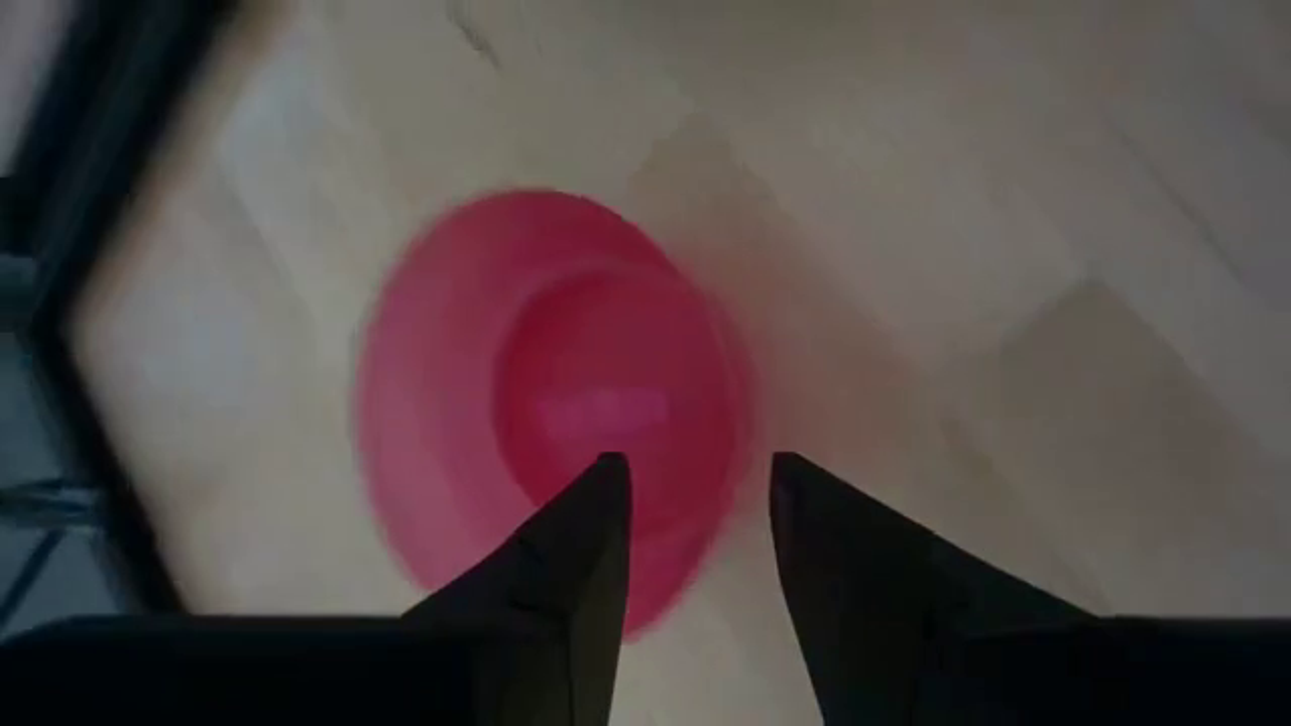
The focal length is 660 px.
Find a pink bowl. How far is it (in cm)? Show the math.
Position in the image: (553, 355)
Endpoints: (362, 360), (747, 448)
Apparent span = √((747 - 362)² + (448 - 360)²) = 395 px
Real span ≈ 12.0 cm
Depth = focal length · real span / apparent span = 660 · 12.0 / 395 = 20.1 cm
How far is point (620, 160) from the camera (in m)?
0.204
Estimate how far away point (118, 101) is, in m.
0.308
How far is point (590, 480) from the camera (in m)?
0.093
